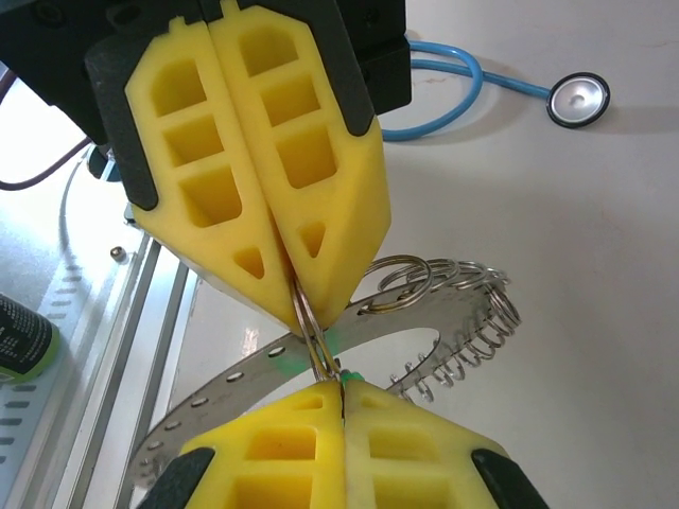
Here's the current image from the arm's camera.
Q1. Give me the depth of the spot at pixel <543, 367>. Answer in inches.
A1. 9.6 in.

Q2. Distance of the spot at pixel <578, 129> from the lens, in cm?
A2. Approximately 34.2 cm.

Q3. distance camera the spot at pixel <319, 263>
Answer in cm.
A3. The depth is 7.9 cm.

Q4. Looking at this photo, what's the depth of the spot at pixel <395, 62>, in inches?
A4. Depth: 5.0 in.

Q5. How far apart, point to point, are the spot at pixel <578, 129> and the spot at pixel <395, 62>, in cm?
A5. 28.5 cm

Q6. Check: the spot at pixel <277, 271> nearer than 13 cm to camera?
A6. Yes

